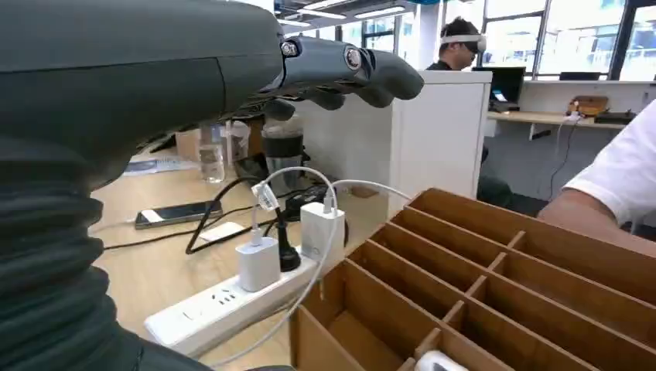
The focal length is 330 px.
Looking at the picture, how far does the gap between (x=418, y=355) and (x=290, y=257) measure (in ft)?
0.66

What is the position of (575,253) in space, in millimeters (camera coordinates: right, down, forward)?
(163, 44, 220)

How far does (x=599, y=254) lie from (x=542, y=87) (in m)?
2.60

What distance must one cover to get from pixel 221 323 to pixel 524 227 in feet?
0.89

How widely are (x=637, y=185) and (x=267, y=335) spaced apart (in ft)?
1.78

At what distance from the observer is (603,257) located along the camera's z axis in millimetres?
209

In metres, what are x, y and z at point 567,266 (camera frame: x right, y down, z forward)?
(0.161, 0.054, 0.226)

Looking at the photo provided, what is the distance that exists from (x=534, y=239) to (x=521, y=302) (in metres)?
0.06

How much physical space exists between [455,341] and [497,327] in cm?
2.6

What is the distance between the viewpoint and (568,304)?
0.21 metres

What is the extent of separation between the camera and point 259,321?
1.108 ft

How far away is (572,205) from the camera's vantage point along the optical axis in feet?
1.59

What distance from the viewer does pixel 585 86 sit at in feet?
7.03

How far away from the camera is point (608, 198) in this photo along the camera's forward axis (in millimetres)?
476

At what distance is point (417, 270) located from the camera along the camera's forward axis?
0.812 feet

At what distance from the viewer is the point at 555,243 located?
22.9cm

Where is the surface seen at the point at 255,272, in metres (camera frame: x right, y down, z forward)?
(-0.079, 0.086, 0.335)

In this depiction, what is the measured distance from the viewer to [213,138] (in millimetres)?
787
